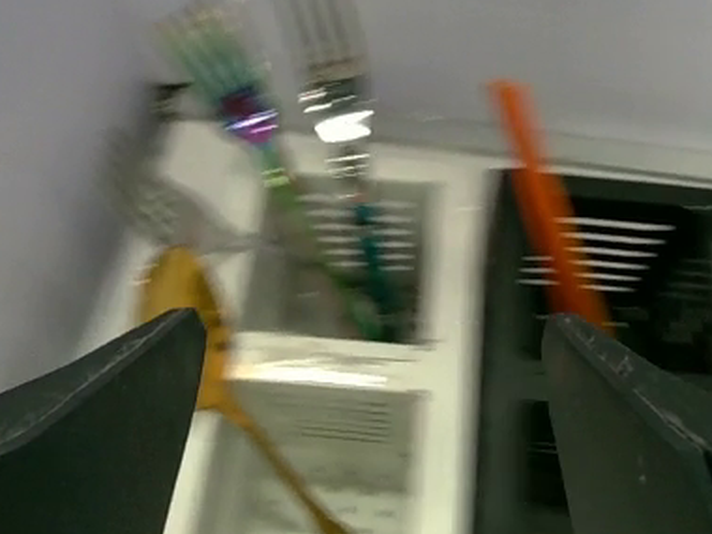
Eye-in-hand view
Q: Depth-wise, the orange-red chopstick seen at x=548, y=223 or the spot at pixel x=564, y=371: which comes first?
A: the spot at pixel x=564, y=371
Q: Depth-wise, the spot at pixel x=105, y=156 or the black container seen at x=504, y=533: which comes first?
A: the black container seen at x=504, y=533
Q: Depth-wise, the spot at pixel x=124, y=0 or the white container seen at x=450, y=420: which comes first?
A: the white container seen at x=450, y=420
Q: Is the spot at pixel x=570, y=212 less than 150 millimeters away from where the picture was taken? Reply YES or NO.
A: NO
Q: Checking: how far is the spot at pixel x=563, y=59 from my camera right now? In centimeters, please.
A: 43.1 centimeters
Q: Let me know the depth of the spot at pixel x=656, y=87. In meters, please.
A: 0.436 meters
